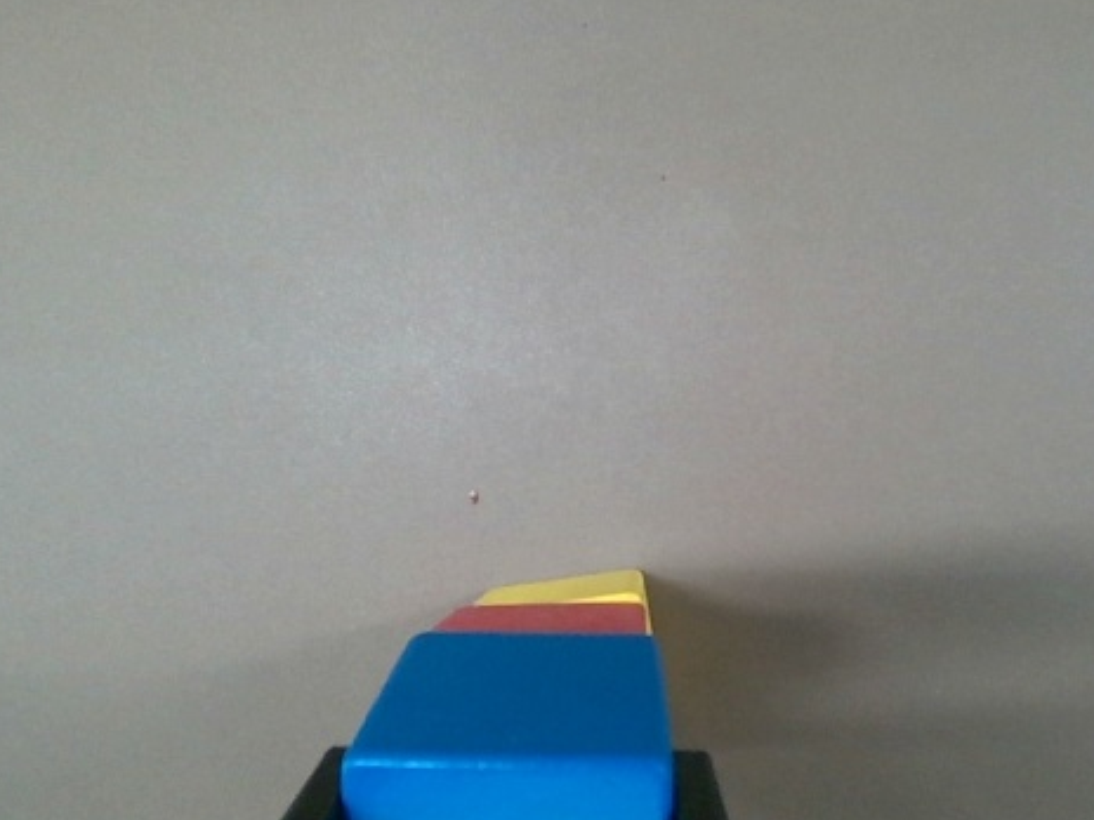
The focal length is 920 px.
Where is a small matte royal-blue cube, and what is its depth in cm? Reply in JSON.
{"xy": [508, 771], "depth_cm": 13.8}
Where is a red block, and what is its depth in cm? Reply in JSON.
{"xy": [611, 613], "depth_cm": 23.6}
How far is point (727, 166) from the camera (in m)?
0.28
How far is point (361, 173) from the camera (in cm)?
28.5
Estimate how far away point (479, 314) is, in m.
0.28
